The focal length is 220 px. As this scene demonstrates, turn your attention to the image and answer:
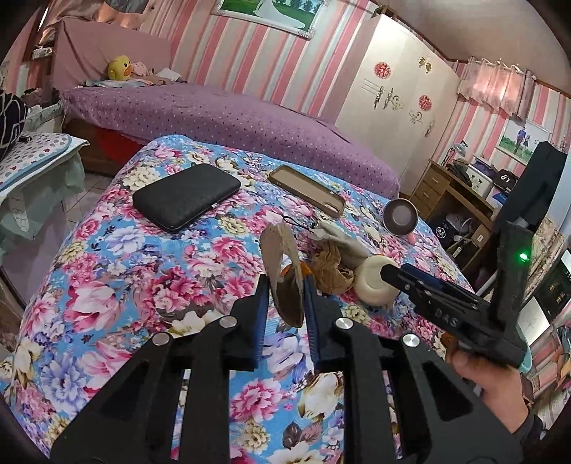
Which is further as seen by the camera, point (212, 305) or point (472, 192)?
point (472, 192)

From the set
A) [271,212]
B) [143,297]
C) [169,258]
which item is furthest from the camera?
[271,212]

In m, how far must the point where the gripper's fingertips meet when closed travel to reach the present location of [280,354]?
0.07

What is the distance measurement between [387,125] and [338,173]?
176.7cm

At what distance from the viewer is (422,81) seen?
187.6 centimetres

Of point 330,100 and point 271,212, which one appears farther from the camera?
point 330,100

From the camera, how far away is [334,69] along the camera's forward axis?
90.08 inches

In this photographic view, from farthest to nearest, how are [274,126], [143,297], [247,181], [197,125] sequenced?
1. [274,126]
2. [197,125]
3. [247,181]
4. [143,297]

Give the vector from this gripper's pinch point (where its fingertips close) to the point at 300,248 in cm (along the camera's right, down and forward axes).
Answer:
(1.9, -0.9, 14.3)

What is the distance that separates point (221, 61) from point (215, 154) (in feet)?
8.62

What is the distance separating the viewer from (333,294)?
22.9 cm

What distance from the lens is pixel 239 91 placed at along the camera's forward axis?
2356 mm

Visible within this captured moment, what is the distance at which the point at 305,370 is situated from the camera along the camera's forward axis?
143 mm

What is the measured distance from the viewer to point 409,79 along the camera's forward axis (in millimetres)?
1873

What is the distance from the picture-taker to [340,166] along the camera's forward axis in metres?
1.04

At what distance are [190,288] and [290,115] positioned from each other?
5.628 ft

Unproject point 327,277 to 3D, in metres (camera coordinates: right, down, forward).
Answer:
(0.042, 0.050, 0.214)

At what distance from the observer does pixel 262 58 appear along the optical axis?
2.12 metres

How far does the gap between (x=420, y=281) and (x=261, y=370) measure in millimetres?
150

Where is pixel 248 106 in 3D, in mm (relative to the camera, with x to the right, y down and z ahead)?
(-247, -818, 1318)

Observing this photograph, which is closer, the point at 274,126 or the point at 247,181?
the point at 247,181

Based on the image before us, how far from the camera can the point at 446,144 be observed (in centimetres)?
228.4

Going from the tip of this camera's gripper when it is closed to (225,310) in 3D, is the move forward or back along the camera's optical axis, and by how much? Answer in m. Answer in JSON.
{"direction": "forward", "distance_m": 0.036}

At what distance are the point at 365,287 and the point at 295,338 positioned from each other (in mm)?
104

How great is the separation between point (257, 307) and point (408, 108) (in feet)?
9.58

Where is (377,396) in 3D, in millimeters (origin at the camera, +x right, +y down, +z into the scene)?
(24, 45, 42)

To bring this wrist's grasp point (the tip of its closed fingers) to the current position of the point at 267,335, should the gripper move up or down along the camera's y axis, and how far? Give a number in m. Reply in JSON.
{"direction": "down", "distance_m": 0.052}
